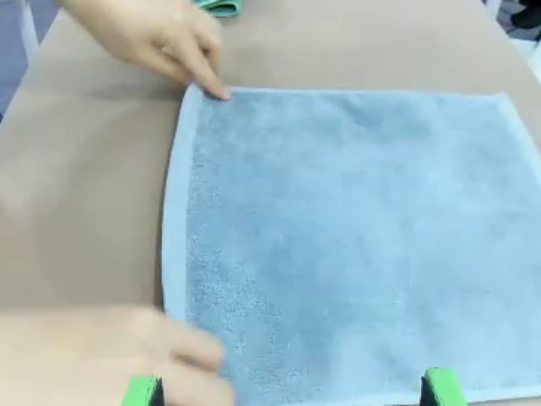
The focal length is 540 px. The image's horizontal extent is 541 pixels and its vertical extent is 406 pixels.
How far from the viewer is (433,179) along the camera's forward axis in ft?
1.515

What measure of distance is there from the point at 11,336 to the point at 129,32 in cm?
30.3

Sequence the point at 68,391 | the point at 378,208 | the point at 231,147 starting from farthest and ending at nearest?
1. the point at 231,147
2. the point at 378,208
3. the point at 68,391

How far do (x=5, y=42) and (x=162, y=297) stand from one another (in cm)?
250.5

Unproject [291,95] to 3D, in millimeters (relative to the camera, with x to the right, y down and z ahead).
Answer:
(20, -108, 539)

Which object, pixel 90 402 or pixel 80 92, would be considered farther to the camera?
pixel 80 92

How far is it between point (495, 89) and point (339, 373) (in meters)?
0.396

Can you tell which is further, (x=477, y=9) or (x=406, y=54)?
(x=477, y=9)

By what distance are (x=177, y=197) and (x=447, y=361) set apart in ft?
0.801

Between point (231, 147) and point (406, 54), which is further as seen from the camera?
point (406, 54)

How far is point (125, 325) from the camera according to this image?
25.9 cm

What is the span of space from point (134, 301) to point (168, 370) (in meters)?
0.127

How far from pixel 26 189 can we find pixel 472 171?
0.398m

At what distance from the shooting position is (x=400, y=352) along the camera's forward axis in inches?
13.58

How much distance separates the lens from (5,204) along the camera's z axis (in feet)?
1.421

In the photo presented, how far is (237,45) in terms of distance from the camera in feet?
1.985

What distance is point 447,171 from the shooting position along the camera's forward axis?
0.470 metres

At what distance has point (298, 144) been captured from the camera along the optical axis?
48.7 cm

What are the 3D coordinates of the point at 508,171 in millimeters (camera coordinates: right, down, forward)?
(221, -32, 475)

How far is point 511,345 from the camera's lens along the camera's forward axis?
34.9 cm

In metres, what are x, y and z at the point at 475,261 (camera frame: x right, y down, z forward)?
(0.159, 0.044, 0.401)

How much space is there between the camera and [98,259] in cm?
39.4

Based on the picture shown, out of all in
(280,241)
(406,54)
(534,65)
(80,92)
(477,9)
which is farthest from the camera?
(534,65)
